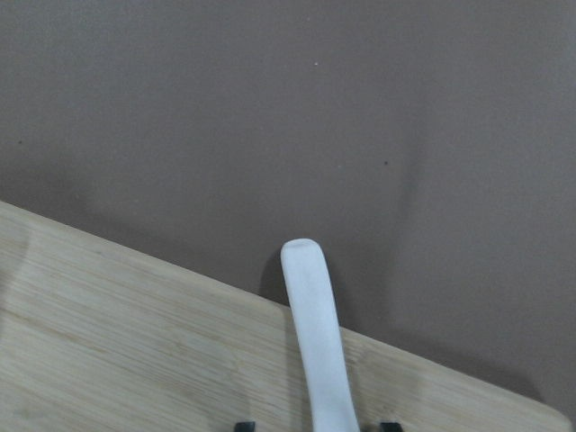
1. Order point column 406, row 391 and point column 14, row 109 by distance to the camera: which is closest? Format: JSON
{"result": "point column 406, row 391"}
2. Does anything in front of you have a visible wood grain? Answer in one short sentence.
Yes, the pale board has a visible wood grain.
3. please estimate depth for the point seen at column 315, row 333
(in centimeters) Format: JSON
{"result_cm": 15.1}
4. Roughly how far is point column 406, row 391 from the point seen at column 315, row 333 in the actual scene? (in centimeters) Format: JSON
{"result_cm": 4.0}
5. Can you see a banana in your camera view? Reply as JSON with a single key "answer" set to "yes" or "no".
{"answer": "no"}
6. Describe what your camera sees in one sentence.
A slender, whitish, round-ended object lies across the edge of a light wooden board on a plain grey-brown surface, with small dark tips at the bottom of the view.
